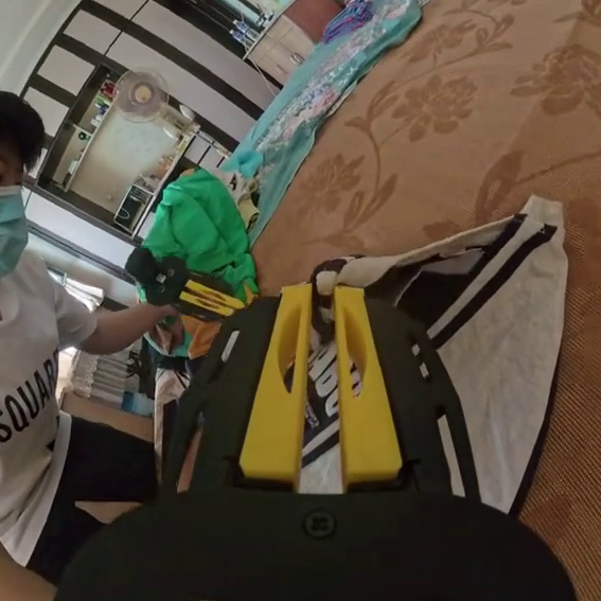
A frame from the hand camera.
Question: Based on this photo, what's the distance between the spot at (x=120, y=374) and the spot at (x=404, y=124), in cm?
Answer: I get 332.3 centimeters.

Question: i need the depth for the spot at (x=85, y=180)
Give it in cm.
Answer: Somewhere near 349.3 centimeters.

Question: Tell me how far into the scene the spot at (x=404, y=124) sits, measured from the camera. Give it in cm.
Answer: 49.2 centimeters, roughly.

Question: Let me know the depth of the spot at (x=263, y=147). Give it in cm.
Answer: Close to 118.2 centimeters.

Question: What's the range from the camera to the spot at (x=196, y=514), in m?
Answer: About 0.047 meters from the camera.

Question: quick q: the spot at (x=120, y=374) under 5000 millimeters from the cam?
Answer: Yes.

